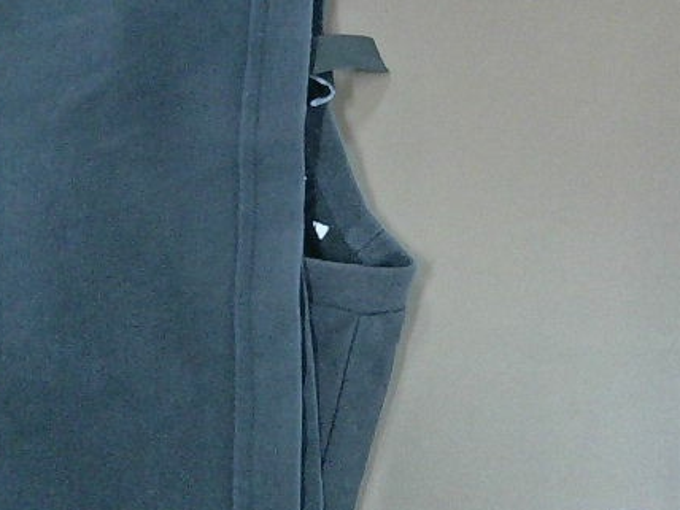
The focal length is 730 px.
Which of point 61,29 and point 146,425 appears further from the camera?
point 61,29

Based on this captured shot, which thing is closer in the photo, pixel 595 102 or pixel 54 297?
pixel 54 297

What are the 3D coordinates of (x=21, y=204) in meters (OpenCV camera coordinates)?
(-0.116, -0.018, 0.267)

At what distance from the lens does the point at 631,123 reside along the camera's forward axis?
0.295 metres

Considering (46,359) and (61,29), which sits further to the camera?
(61,29)

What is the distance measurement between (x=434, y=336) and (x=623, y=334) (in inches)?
2.68

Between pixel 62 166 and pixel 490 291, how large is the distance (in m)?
0.165

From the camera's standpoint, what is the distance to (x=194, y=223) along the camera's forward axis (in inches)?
10.65

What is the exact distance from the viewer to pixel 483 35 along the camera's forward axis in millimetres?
305

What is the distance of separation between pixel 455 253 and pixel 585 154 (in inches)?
2.68

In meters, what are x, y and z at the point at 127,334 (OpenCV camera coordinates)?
(-0.075, 0.028, 0.260)

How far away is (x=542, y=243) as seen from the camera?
0.899ft

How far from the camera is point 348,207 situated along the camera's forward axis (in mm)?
278

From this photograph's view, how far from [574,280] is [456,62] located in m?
0.100

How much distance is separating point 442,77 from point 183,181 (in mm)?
111

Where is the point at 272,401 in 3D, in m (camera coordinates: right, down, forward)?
(-0.023, 0.050, 0.250)

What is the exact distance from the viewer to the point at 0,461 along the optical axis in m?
0.249

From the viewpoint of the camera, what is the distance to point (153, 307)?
10.35 inches

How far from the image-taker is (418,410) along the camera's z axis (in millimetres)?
253

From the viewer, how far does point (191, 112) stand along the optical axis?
0.937 feet

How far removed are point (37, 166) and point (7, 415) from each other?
0.091 meters
